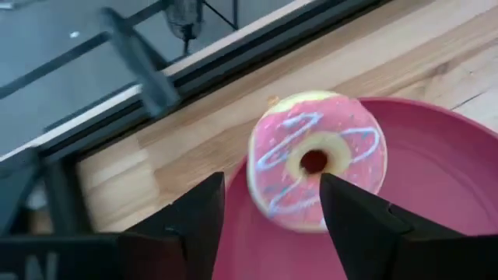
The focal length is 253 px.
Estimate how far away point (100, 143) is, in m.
0.20
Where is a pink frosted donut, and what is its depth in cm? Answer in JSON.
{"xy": [315, 158], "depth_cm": 14.2}
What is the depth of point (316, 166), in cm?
14.3
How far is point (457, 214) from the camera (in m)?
0.15
